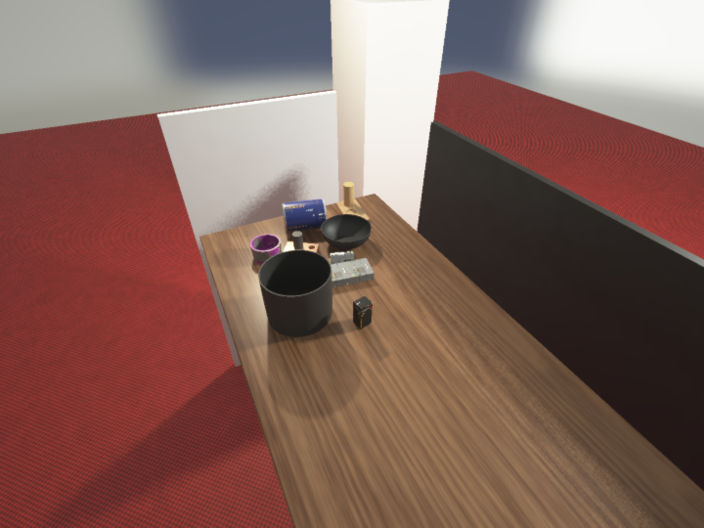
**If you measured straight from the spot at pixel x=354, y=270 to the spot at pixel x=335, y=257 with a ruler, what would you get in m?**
0.059 meters

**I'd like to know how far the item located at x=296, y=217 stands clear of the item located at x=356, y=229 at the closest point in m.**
0.012 meters

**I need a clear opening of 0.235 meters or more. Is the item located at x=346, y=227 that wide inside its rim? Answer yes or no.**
no

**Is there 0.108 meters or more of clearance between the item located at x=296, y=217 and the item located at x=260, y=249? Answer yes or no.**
no

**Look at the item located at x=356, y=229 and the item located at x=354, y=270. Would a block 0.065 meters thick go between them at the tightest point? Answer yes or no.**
no

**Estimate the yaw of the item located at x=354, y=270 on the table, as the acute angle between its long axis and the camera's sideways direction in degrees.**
17 degrees

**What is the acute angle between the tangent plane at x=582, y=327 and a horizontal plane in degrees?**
90 degrees

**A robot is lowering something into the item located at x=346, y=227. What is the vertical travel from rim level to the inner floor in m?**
0.045 meters

